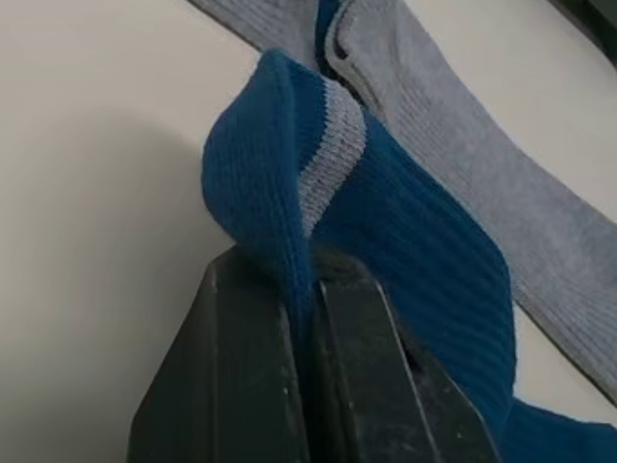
- If I'm looking through this camera, how far away is point (295, 226) (mm)? Tell me briefly.
- Point (295, 226) is at a depth of 76mm.
- Which is the more distant of point (411, 246) and point (594, 226)? Tell me briefly.
- As for point (411, 246) and point (594, 226), the farther away is point (594, 226).
- From the camera, how far is point (476, 102) (mm)? Tell me briefly.
- In camera coordinates, point (476, 102) has a depth of 267mm.
